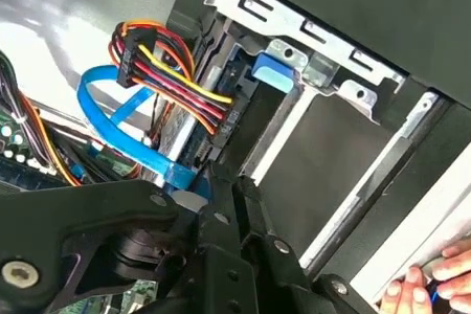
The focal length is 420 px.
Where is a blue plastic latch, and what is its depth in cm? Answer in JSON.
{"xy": [268, 70], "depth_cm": 16.2}
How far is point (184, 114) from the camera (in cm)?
19.8
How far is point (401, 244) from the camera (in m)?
0.417
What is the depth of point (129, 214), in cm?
10.4
